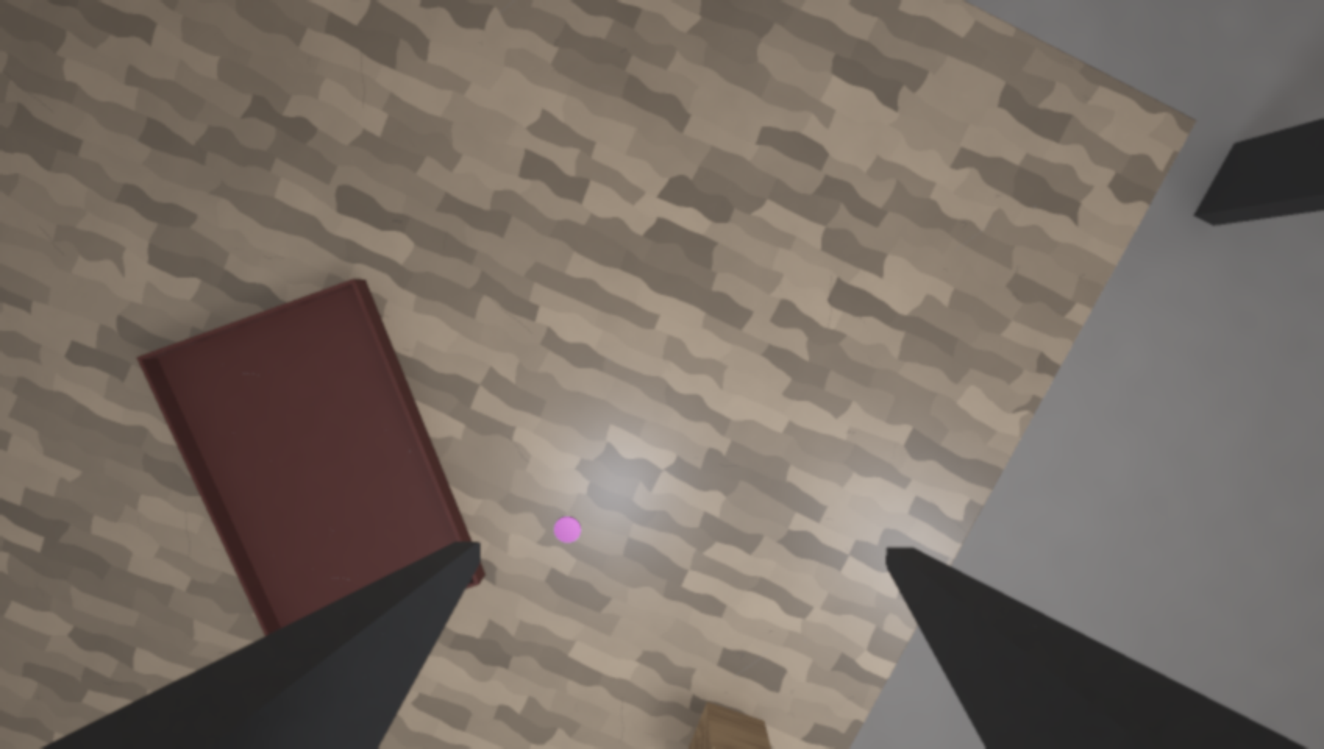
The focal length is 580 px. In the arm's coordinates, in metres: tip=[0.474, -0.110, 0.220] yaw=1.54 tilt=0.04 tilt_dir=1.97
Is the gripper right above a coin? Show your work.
Coin: pixel (567, 529)
Where the gripper would land: (667, 384)
Gap right in the image ≈ -0.075 m
Gap up in the image ≈ -0.108 m
Image right, in the arm's axes = (cos(yaw), sin(yaw)) = (cos(1.54), sin(1.54)) = (0.031, 1.000)
Image up, in the arm's axes = (-sin(yaw), cos(yaw)) = (-1.000, 0.031)
Move = gap right × image right + gap up × image up = -0.075 × (0.031, 1.000) + (-0.108) × (-1.000, 0.031) = (0.106, -0.078) m
New position = tip + move = (0.474, -0.110) + (0.106, -0.078) = (0.580, -0.188) m
Length of the move = √(0.106² + (-0.078)²) = 0.132 m
Lined up (within 0.02 m)? 0.132 ≥ 0.02, so no
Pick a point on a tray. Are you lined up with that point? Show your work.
Tray: pixel (306, 450)
Where the gripper would land: (667, 384)
Gap right in the image ≈ -0.263 m
Gap up in the image ≈ -0.047 m
Image right, in the arm's axes = (cos(yaw), sin(yaw)) = (cos(1.54), sin(1.54)) = (0.031, 1.000)
Image up, in the arm's axes = (-sin(yaw), cos(yaw)) = (-1.000, 0.031)
Move = gap right × image right + gap up × image up = -0.263 × (0.031, 1.000) + (-0.047) × (-1.000, 0.031) = (0.039, -0.264) m
New position = tip + move = (0.474, -0.110) + (0.039, -0.264) = (0.513, -0.374) m
Length of the move = √(0.039² + (-0.264)²) = 0.267 m
Lined up (within 0.02 m)? 0.267 ≥ 0.02, so no
